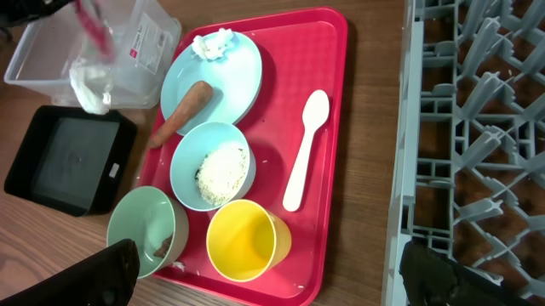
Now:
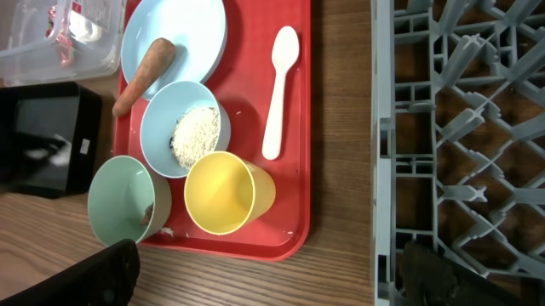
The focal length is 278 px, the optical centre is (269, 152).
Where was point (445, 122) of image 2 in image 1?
[464, 202]
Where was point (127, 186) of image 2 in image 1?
[147, 215]
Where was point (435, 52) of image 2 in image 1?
[457, 134]
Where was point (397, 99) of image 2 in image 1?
[418, 173]
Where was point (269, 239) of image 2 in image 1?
[279, 290]
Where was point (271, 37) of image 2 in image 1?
[303, 97]
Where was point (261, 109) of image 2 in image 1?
[287, 160]
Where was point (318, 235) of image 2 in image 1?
[329, 293]
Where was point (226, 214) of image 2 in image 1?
[242, 259]
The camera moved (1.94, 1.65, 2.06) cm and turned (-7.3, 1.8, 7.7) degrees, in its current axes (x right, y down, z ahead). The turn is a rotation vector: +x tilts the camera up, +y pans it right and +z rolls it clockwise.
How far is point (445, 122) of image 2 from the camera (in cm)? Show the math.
Match in image 1: (464, 202)
Lens distortion: small
With the camera's turn undone = (464, 202) rotated by (7.3, -1.8, -7.7) degrees = (452, 140)
Parallax in y = 140 - 122 = 18 px
Pixels from centre = 140 - 152 = -12 px
Depth = (focal length * move down - pixels from centre * move ahead) / parallax = (278 * 1.65 - (-12) * 2.06) / 18 = (458.7 - (-24.72)) / 18 = 483.42 / 18 = 26.9 cm
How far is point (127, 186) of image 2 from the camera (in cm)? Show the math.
Match in image 1: (147, 215)
Lens distortion: small
With the camera's turn undone = (147, 215) rotated by (7.3, -1.8, -7.7) degrees = (147, 195)
Parallax in x = 147 - 127 = 20 px
Pixels from centre = 147 - 269 = -122 px
Depth = (focal length * move right - pixels from centre * move ahead) / parallax = (278 * 1.94 - (-122) * 2.06) / 20 = (539.32 - (-251.32)) / 20 = 790.64 / 20 = 39.5 cm
